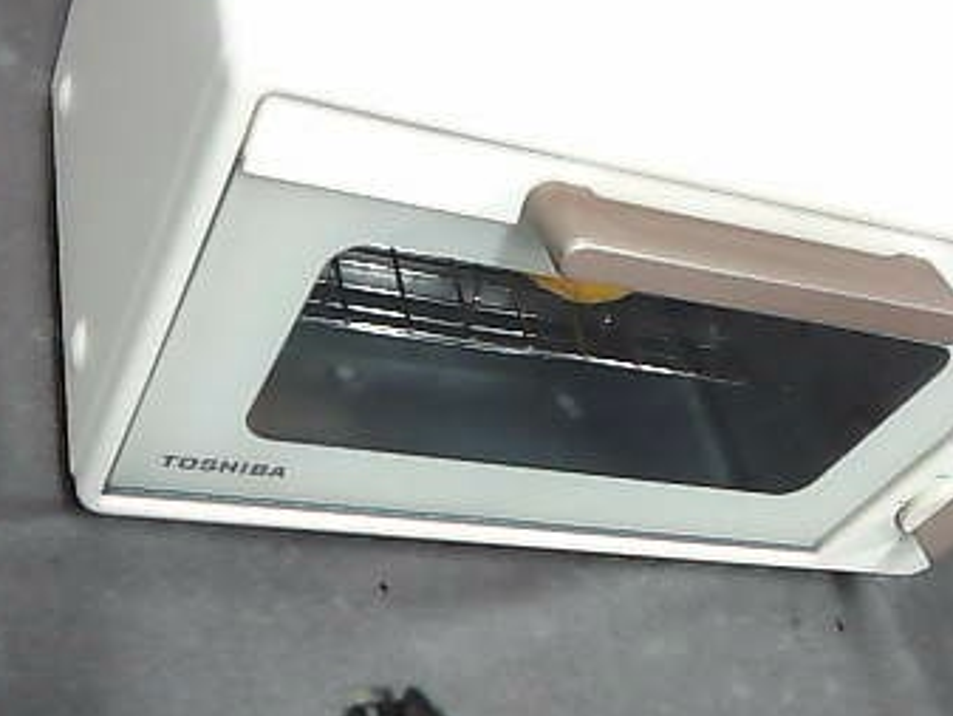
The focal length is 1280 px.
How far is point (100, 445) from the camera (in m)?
0.386
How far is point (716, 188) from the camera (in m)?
0.328
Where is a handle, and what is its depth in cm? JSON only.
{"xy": [600, 239], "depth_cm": 30.8}
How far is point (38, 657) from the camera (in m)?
0.397
